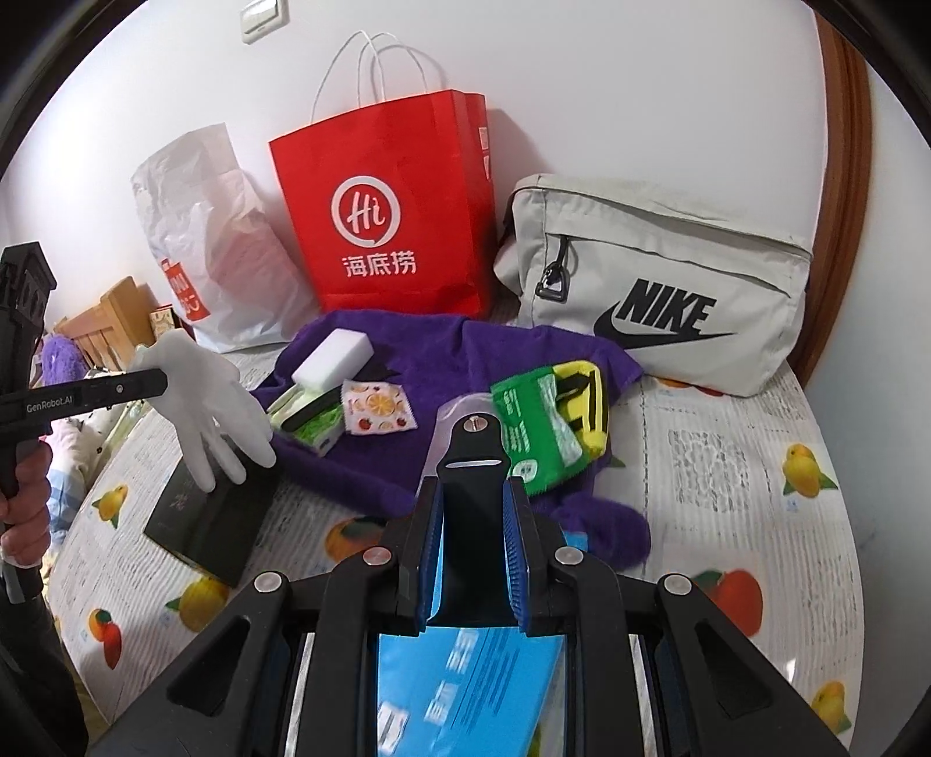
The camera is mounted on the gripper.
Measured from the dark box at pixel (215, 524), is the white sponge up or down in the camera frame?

up

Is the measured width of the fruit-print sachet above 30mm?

yes

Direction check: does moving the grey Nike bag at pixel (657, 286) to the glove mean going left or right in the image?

left

